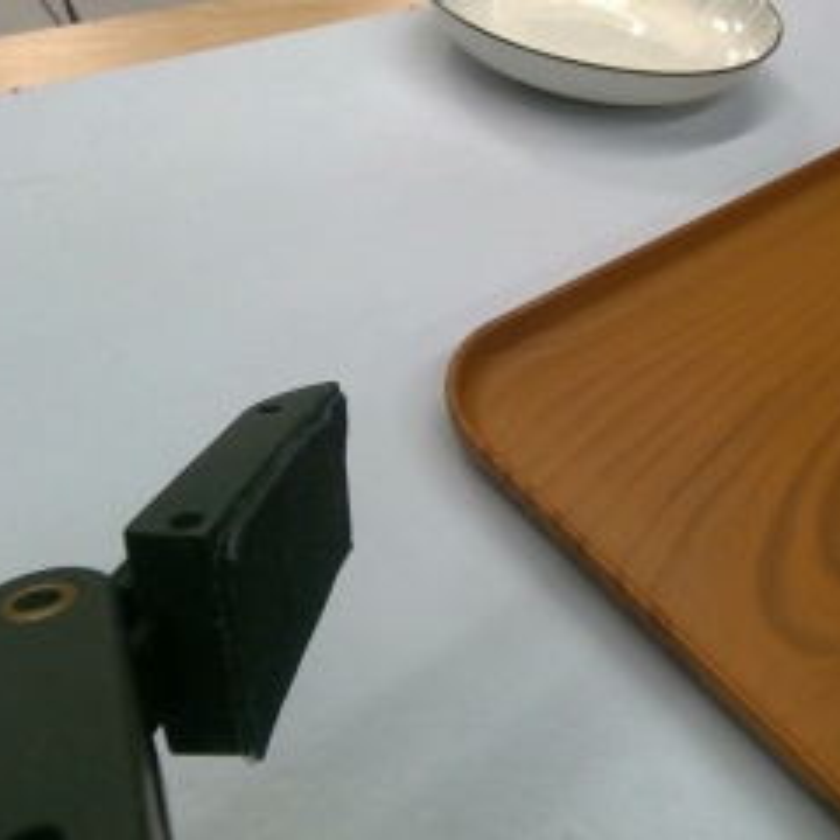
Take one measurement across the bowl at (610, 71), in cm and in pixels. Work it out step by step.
Actual size ≈ 14.4 cm
Opposite edges: (467, 52), (771, 52)
Size in the image = 771 - 467 = 304 px
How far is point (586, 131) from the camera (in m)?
0.34
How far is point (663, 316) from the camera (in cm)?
25.4
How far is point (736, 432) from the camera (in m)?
0.22
